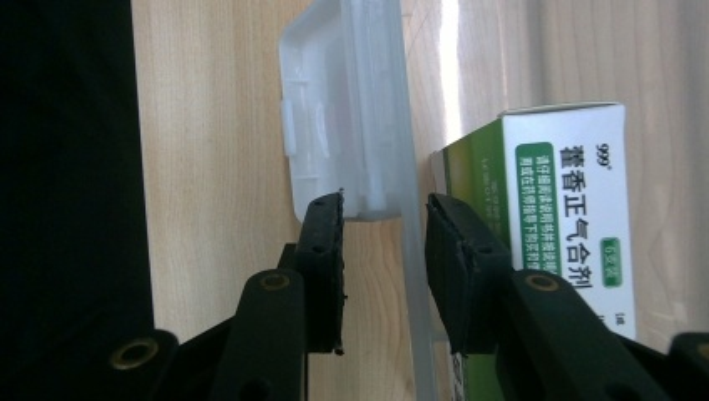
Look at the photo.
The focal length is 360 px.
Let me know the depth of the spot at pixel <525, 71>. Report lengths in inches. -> 6.9 inches
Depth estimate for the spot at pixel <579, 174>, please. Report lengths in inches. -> 3.3 inches
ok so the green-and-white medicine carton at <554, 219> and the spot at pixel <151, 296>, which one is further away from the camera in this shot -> The spot at pixel <151, 296>
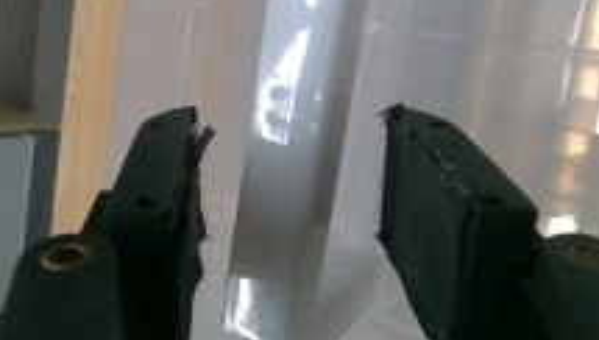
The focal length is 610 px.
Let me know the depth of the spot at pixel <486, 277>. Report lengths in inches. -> 3.2 inches
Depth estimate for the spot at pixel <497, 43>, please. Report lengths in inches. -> 11.6 inches
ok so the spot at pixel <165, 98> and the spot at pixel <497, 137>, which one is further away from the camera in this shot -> The spot at pixel <165, 98>
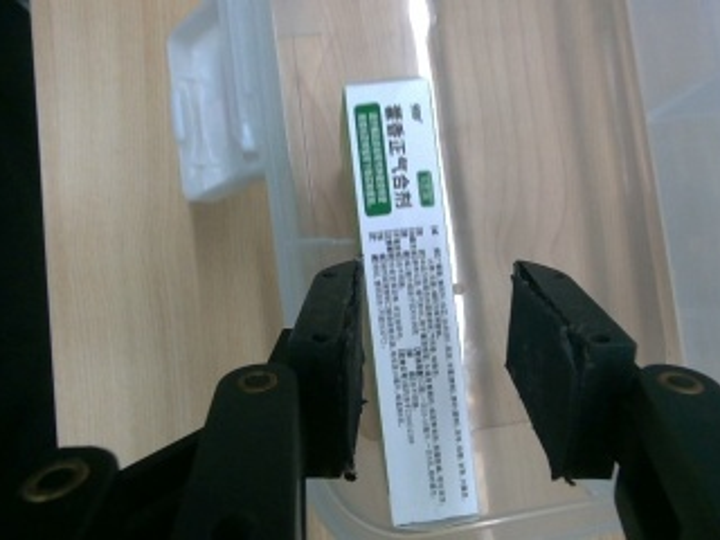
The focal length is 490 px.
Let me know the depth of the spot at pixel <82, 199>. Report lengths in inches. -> 9.7 inches
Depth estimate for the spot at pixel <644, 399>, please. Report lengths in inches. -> 2.5 inches
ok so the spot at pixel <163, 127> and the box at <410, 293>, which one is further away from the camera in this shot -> The spot at pixel <163, 127>
